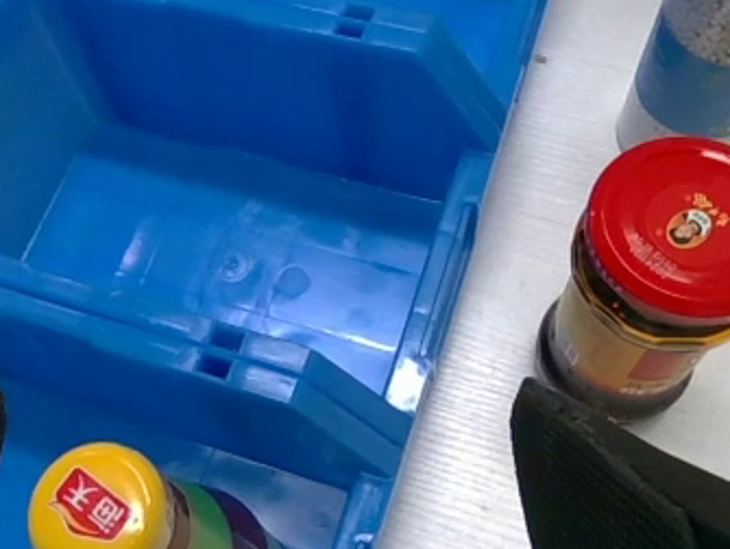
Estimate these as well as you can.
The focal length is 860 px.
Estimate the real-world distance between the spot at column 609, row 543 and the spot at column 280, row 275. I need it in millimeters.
331 mm.

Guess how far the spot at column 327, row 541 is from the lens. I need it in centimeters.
36.6 cm.

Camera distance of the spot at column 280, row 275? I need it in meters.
0.427 m.

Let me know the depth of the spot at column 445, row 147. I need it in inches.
15.5 in.

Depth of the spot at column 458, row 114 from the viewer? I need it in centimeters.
37.0 cm.

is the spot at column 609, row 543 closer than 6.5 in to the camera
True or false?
True.

